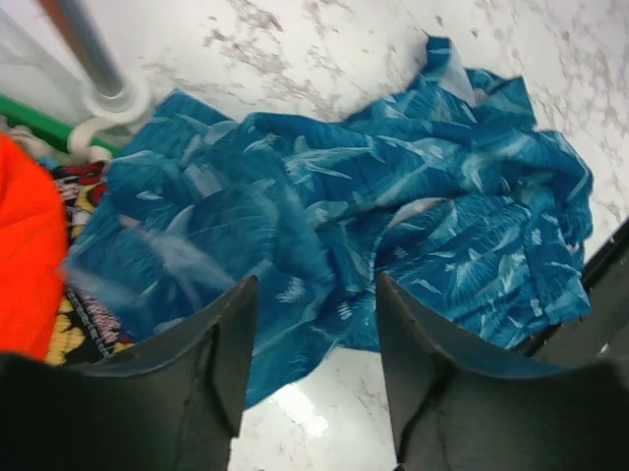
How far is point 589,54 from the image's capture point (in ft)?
1.569

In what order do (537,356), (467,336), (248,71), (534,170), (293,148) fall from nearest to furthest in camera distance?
(467,336)
(293,148)
(534,170)
(248,71)
(537,356)

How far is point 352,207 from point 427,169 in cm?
7.5

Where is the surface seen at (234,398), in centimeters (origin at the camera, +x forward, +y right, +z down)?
(11.2, -2.5, 4.7)

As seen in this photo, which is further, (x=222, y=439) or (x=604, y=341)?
(x=604, y=341)

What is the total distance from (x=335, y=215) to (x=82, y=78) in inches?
10.27

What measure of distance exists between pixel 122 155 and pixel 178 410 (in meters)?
0.262

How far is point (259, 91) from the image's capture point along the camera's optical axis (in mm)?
384

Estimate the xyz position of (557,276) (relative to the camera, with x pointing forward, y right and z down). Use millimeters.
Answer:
(379, 236, 39)

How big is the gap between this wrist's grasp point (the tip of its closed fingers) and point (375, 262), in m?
0.204

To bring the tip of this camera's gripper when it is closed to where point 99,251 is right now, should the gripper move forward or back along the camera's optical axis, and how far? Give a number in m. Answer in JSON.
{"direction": "forward", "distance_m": 0.112}

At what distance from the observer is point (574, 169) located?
35.4cm

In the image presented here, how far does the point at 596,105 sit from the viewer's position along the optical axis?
47.7 centimetres

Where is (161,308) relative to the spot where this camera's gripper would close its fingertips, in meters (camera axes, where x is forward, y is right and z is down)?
(0.102, -0.102, 0.028)

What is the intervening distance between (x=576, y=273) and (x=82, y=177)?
44.8 centimetres

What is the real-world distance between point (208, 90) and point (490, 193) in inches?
11.32

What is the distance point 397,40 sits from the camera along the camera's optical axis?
420 millimetres

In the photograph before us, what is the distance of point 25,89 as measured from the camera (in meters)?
0.338

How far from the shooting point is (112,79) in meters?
0.294

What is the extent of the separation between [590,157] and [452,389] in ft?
1.730

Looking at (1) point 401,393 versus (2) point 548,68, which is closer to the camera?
(1) point 401,393

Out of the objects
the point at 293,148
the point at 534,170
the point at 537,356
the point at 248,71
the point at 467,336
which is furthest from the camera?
the point at 537,356

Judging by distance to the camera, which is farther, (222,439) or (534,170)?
(534,170)

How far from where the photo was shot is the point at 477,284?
36.8cm

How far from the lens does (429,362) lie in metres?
0.078

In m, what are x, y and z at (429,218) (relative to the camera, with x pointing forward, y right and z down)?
(0.339, 0.097, -0.016)

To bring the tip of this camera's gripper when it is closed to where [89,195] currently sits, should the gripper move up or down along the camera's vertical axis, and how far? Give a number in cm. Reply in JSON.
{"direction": "up", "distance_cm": 4.9}
